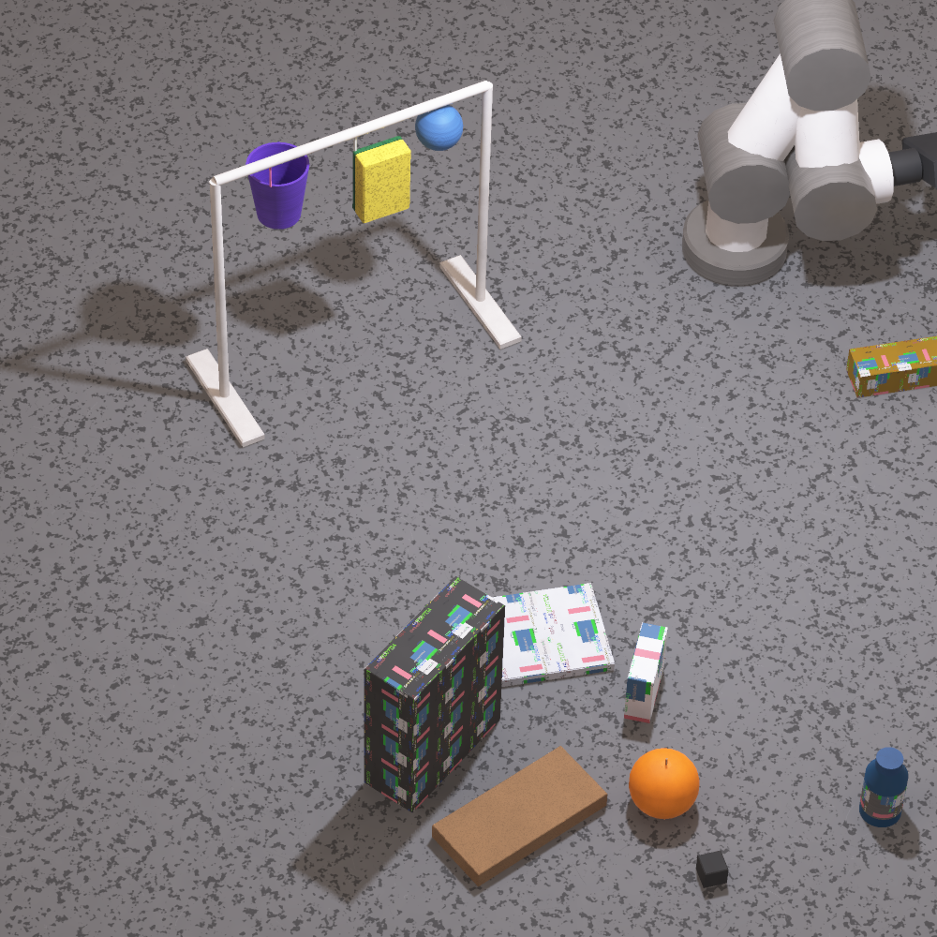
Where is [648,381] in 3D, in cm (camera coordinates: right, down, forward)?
(22.2, -10.7, 437.3)

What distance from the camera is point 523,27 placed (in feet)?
15.73

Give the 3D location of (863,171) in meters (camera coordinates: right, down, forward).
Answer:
(0.483, -0.363, 4.335)

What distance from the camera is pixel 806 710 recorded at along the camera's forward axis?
159.22 inches

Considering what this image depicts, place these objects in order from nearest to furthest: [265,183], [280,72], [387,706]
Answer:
1. [387,706]
2. [265,183]
3. [280,72]

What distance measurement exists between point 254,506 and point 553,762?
1.718 ft

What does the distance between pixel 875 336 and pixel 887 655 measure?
1.660ft

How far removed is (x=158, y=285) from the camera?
4.46 metres

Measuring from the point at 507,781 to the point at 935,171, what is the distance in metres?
0.97

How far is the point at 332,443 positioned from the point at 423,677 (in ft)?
1.87

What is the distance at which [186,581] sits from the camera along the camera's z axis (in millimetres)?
4150

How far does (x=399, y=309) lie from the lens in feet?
14.58

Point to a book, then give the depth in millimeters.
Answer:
(553,635), 4091 millimeters

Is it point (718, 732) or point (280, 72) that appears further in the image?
point (280, 72)

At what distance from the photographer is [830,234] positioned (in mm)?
4370

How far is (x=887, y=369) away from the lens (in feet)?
14.24

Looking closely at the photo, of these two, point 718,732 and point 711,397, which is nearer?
point 718,732

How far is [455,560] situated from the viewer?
417.9cm

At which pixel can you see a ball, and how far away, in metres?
(439, 128), 4.150 metres
